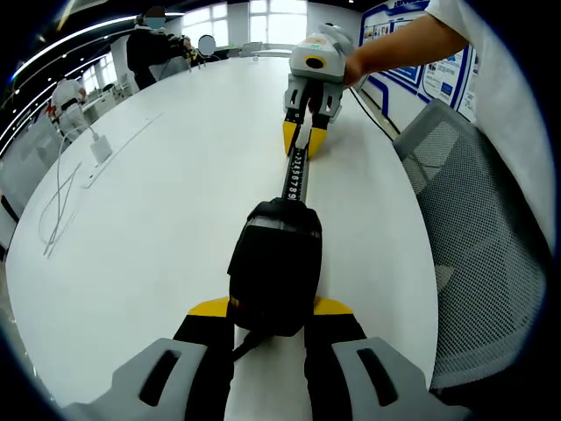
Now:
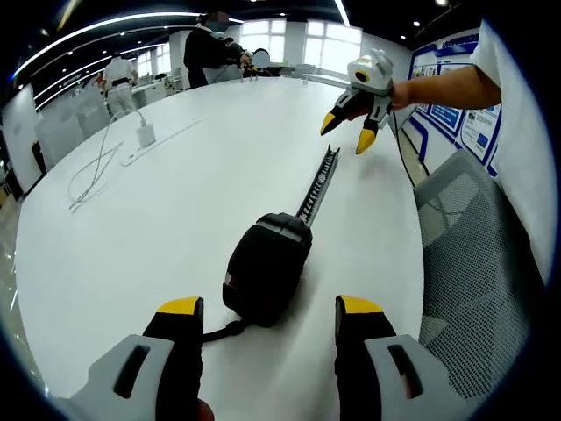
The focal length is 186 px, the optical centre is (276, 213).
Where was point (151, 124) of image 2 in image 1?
[103, 136]
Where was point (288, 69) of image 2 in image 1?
[235, 50]
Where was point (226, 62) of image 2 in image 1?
[171, 54]
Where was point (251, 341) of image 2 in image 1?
[274, 347]
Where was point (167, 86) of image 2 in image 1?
[116, 95]
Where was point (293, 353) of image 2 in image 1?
hidden
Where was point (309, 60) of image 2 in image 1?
[256, 38]
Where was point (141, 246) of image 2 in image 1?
[124, 274]
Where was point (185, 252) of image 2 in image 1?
[171, 267]
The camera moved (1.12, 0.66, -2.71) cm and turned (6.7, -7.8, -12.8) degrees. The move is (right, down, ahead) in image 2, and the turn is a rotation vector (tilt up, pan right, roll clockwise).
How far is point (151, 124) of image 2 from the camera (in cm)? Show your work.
Match in image 1: (103, 136)
Lens distortion: too large to triangulate
Depth ≈ 34.0 cm
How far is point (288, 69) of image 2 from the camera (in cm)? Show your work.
Match in image 1: (235, 50)
Lens distortion: too large to triangulate
Depth ≈ 371.3 cm
